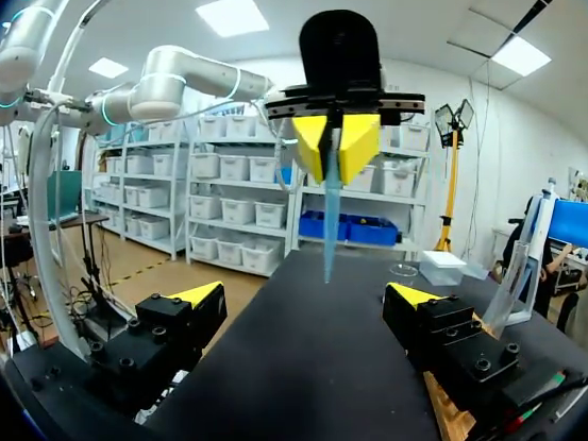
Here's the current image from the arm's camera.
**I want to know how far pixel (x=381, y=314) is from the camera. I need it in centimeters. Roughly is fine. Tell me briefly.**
Along the camera's viewing axis, pixel (x=381, y=314) is 39 cm out.

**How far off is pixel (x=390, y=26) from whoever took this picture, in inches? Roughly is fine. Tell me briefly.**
The camera sees pixel (x=390, y=26) at a depth of 55 in.

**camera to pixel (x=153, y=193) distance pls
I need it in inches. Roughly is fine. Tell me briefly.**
The estimated depth of pixel (x=153, y=193) from the camera is 98 in.

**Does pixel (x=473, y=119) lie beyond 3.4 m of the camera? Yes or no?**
No.

